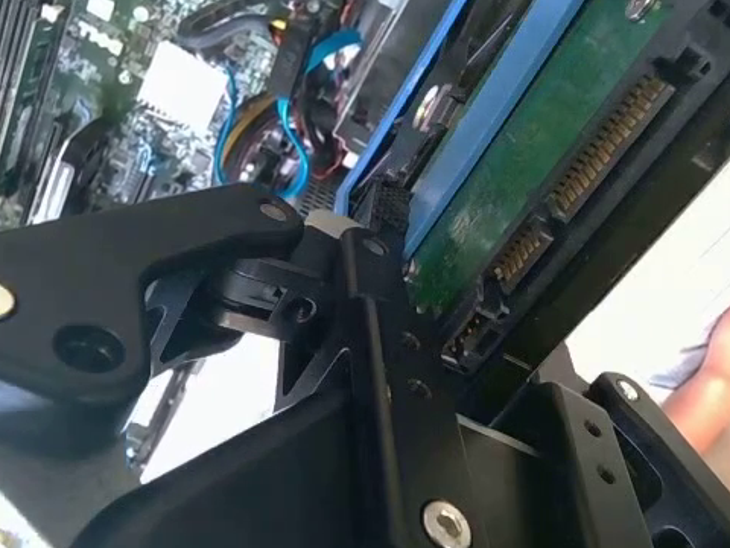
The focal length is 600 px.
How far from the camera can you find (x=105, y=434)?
0.068 meters

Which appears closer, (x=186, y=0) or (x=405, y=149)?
(x=405, y=149)

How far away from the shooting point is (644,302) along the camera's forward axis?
18.99 inches

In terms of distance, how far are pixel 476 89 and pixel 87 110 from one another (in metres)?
0.330

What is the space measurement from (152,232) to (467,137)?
7.3cm

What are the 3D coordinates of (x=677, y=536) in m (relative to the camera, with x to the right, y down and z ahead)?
(0.052, 0.044, 0.097)

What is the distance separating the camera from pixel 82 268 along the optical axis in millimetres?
77

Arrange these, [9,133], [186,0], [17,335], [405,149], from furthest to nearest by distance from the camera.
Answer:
[9,133]
[186,0]
[405,149]
[17,335]

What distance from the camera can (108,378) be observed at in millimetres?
66

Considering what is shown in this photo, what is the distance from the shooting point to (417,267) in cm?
13.2

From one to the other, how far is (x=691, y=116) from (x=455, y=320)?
52mm

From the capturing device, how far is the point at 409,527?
0.062 metres

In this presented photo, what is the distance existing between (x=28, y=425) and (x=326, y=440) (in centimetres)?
3.3

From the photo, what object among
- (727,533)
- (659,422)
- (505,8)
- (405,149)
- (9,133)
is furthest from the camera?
(9,133)

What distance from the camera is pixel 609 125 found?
3.62 inches

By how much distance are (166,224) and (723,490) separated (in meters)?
0.101

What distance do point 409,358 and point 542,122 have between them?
5.2 centimetres

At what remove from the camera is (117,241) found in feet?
0.277

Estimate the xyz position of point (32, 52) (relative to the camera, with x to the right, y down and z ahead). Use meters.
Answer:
(-0.192, -0.128, 0.356)

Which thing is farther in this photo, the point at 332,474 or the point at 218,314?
the point at 218,314

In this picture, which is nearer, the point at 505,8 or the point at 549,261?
the point at 549,261

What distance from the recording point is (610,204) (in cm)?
9.2

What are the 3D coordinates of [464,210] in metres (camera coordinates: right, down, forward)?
(0.021, -0.013, 0.124)
